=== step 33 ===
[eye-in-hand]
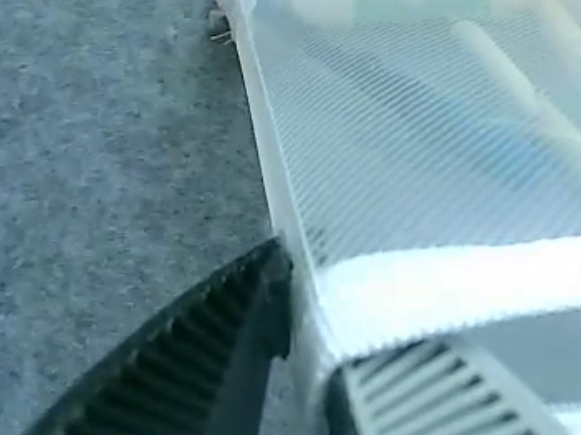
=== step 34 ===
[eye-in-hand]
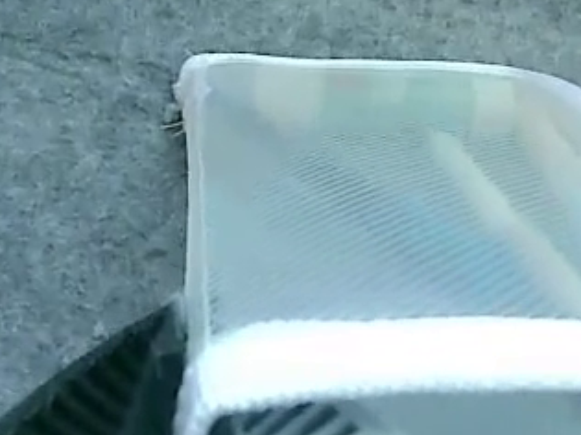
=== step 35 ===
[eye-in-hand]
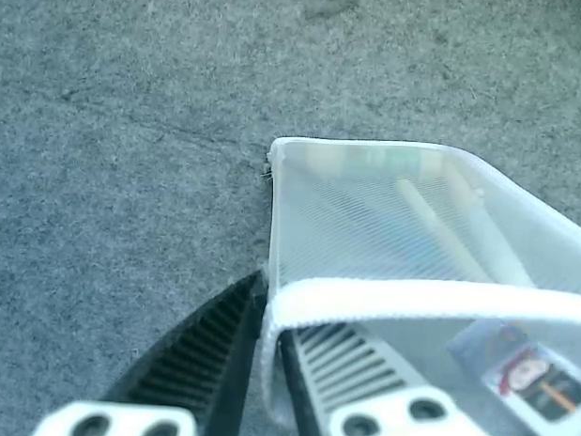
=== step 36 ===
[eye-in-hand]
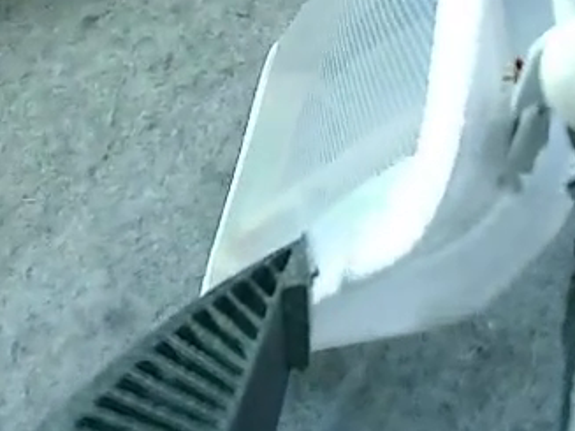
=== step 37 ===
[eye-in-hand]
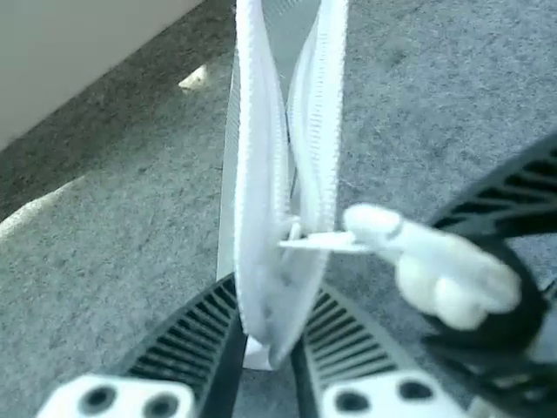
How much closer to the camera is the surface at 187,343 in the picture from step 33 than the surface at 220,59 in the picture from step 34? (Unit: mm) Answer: 172
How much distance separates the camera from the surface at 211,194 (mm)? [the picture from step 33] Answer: 277
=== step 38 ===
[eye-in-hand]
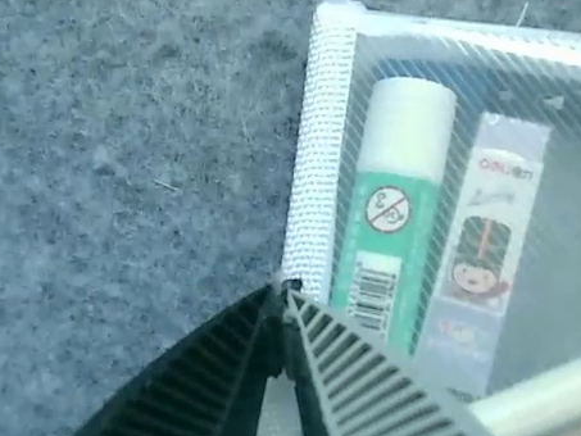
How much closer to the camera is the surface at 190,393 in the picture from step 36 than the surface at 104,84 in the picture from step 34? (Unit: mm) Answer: 188
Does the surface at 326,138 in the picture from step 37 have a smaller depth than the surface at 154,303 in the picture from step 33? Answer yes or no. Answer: yes
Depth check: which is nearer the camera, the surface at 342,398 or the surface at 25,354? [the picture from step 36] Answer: surface at 342,398
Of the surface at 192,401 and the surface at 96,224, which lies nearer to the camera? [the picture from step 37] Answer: surface at 192,401
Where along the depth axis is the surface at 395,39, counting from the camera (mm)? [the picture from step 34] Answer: 294
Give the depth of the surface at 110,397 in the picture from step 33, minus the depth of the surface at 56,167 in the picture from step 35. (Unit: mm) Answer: -188
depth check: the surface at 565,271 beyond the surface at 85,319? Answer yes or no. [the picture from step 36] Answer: no
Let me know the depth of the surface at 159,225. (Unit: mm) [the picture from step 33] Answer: 277
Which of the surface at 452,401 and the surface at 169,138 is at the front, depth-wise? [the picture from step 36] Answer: surface at 452,401
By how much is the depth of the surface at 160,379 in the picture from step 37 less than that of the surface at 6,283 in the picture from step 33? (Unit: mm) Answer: 198
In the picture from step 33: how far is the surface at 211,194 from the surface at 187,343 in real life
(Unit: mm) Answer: 171
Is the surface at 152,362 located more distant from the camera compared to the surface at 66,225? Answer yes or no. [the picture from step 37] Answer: no
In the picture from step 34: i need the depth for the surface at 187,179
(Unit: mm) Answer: 285
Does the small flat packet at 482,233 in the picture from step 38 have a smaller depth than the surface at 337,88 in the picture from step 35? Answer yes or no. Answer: yes
